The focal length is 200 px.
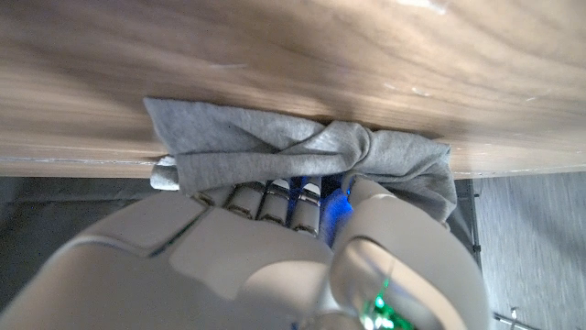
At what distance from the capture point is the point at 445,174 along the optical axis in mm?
127

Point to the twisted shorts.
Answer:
(274, 150)

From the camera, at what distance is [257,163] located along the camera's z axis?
93 millimetres

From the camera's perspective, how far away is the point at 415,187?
0.128 meters

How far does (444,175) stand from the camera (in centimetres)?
12.7
